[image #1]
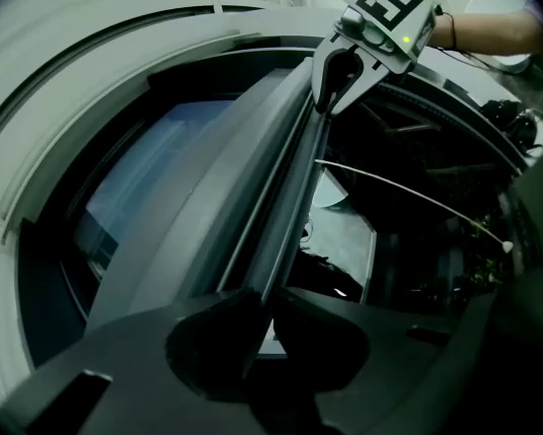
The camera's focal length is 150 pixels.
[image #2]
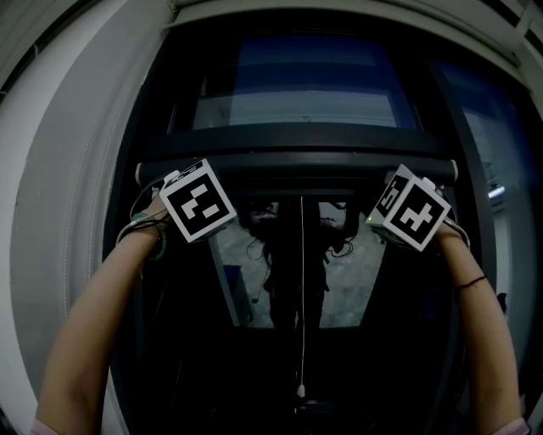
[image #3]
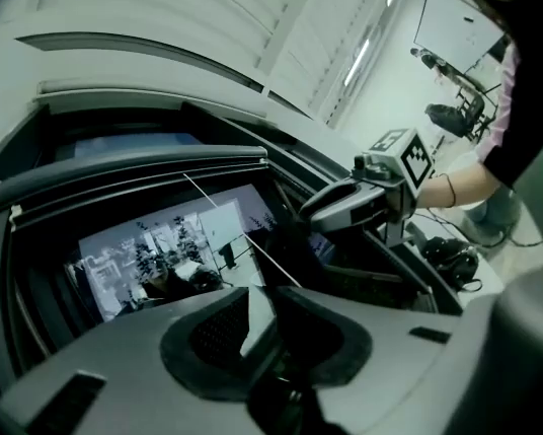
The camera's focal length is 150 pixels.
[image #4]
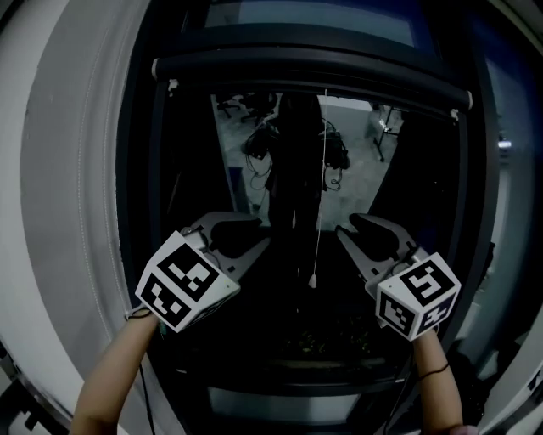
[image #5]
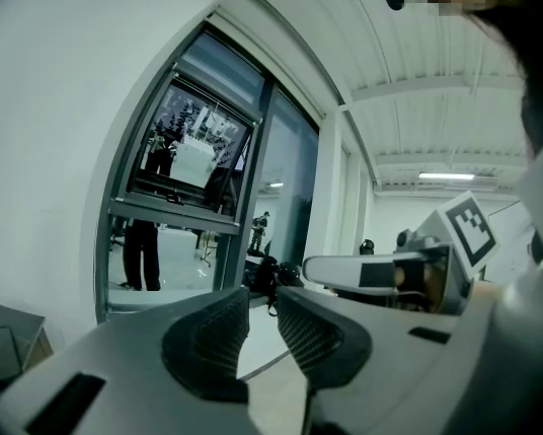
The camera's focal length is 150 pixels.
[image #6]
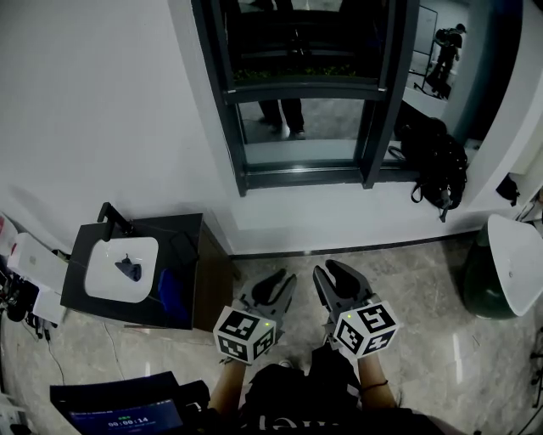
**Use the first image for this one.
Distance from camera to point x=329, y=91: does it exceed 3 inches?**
yep

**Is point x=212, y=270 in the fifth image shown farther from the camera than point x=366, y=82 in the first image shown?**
yep

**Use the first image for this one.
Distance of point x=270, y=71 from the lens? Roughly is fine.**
approx. 13 inches

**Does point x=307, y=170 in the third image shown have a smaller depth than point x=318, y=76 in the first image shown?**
nope

